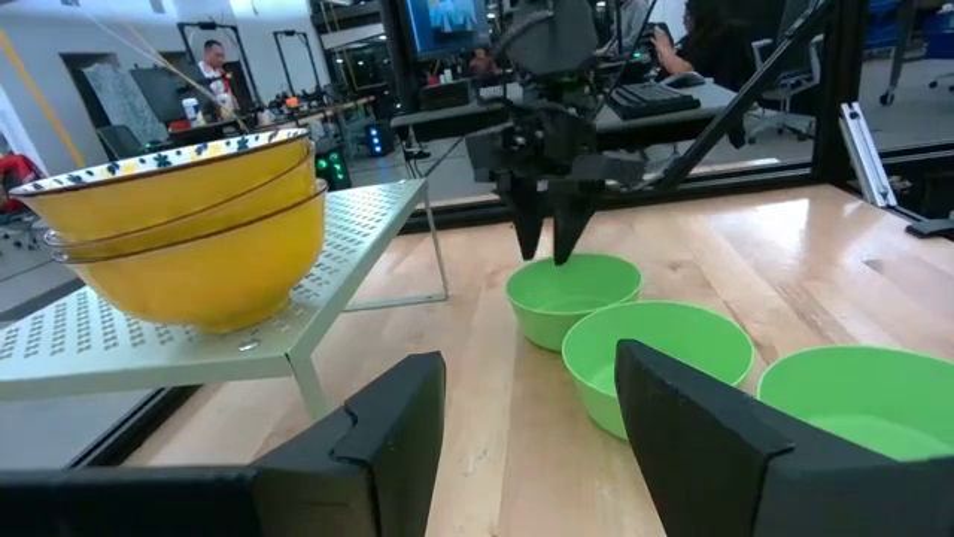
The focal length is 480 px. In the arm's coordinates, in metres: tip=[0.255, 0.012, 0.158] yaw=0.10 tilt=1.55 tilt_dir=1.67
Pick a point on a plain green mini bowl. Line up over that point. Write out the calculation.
Plain green mini bowl: pixel (555, 293)
Going straight down, the gripper lands: below the image
Gap right in the image ≈ 0.040 m
Gap up in the image ≈ 0.342 m
Image right, in the arm's axes = (cos(yaw), sin(yaw)) = (cos(0.10), sin(0.10)) = (0.995, 0.100)
Image up, in the arm's axes = (-sin(yaw), cos(yaw)) = (-0.100, 0.995)
Move = gap right × image right + gap up × image up = 0.040 × (0.995, 0.100) + 0.342 × (-0.100, 0.995) = (0.006, 0.344) m
Target = tip + move = (0.255, 0.012) + (0.006, 0.344) = (0.261, 0.356) m
Distance to move = √(0.006² + 0.344²) = 0.344 m
Lined up before the move (within 0.02 m)? 0.344 ≥ 0.02, so no
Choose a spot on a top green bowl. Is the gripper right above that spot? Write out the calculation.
Top green bowl: pixel (869, 393)
Going straight down, the gripper lands: below the image
Gap right in the image ≈ 0.198 m
Gap up in the image ≈ 0.141 m
Image right, in the arm's axes = (cos(yaw), sin(yaw)) = (cos(0.10), sin(0.10)) = (0.995, 0.100)
Image up, in the arm's axes = (-sin(yaw), cos(yaw)) = (-0.100, 0.995)
Move = gap right × image right + gap up × image up = 0.198 × (0.995, 0.100) + 0.141 × (-0.100, 0.995) = (0.183, 0.160) m
Target = tip + move = (0.255, 0.012) + (0.183, 0.160) = (0.438, 0.172) m
Distance to move = √(0.183² + 0.160²) = 0.243 m
Lined up (within 0.02 m)? 0.243 ≥ 0.02, so no
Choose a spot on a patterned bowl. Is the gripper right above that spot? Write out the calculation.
Patterned bowl: pixel (114, 199)
Going straight down, the gripper lands: below the image
Gap right in the image ≈ -0.137 m
Gap up in the image ≈ 0.075 m
Image right, in the arm's axes = (cos(yaw), sin(yaw)) = (cos(0.10), sin(0.10)) = (0.995, 0.100)
Image up, in the arm's axes = (-sin(yaw), cos(yaw)) = (-0.100, 0.995)
Move = gap right × image right + gap up × image up = -0.137 × (0.995, 0.100) + 0.075 × (-0.100, 0.995) = (-0.144, 0.061) m
Target = tip + move = (0.255, 0.012) + (-0.144, 0.061) = (0.111, 0.073) m
Distance to move = √((-0.144)² + 0.061²) = 0.156 m
Lined up (within 0.02 m)? 0.156 ≥ 0.02, so no
